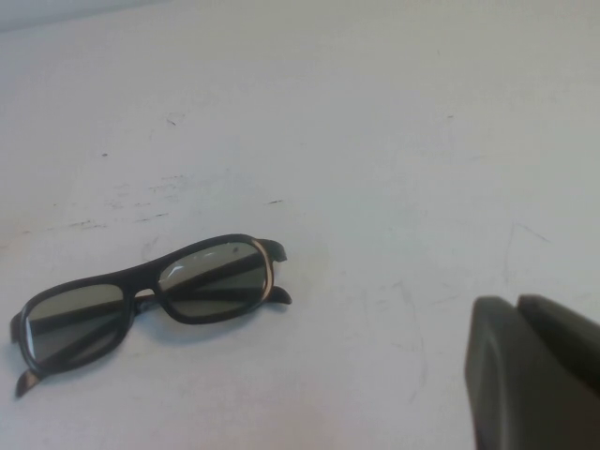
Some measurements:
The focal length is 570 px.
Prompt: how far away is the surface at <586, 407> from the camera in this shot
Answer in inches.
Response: about 3.0 inches

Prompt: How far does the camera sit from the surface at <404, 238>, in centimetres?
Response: about 34.8 centimetres

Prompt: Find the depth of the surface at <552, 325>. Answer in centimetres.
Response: about 10.1 centimetres

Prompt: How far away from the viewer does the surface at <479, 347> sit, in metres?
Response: about 0.114 metres

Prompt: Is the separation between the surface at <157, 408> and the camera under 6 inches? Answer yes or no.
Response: no

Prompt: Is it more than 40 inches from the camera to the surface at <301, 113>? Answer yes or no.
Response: no

